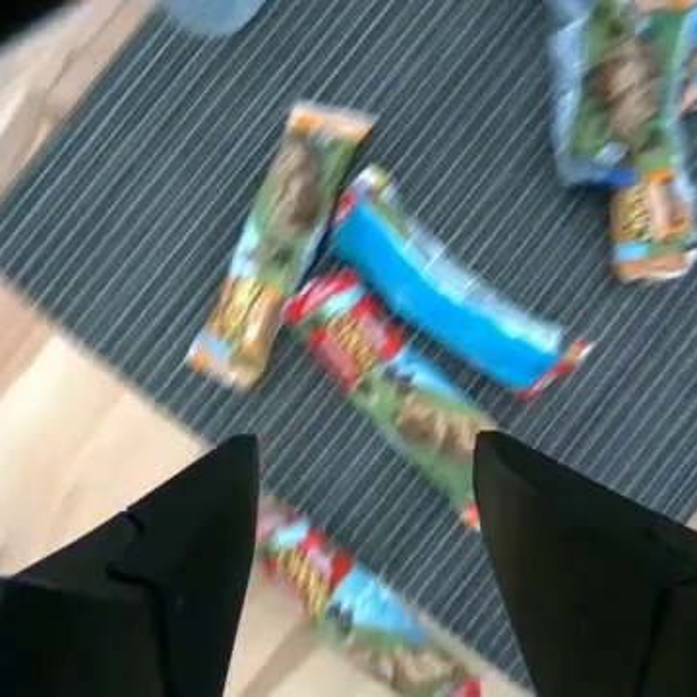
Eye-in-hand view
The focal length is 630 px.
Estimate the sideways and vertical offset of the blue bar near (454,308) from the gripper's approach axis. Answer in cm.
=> right 5.2 / down 2.2
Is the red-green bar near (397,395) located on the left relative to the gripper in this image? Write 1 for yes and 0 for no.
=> 0
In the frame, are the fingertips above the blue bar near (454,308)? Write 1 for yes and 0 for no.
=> 0
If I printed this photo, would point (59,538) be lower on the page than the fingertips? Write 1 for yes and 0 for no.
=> 1
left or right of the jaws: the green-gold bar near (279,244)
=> left
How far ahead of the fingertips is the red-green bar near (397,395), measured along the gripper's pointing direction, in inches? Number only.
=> 6.5
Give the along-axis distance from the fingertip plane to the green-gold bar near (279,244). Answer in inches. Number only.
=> 7.2
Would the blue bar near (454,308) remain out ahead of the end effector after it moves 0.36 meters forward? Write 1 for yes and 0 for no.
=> 0
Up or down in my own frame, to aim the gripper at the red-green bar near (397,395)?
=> down
